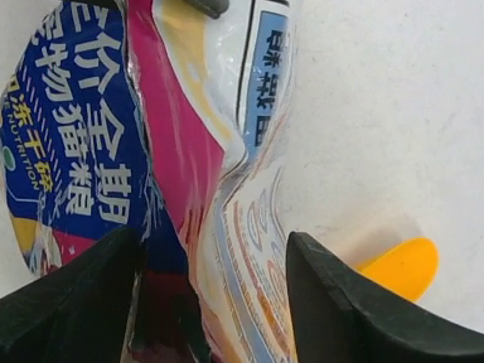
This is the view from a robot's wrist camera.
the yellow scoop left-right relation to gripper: right
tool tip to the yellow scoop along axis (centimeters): 13.2
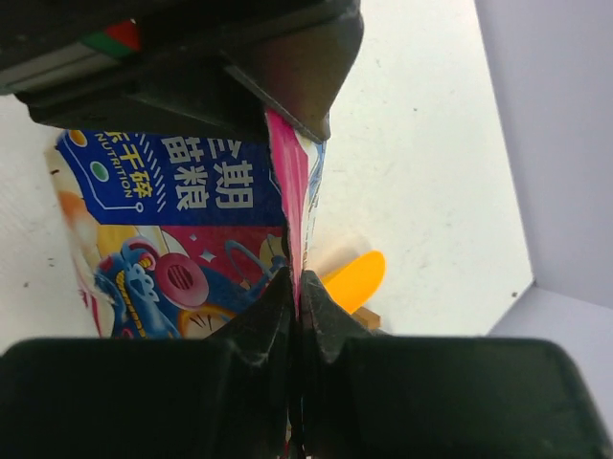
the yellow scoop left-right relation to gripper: right
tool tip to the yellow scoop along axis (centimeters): 15.5
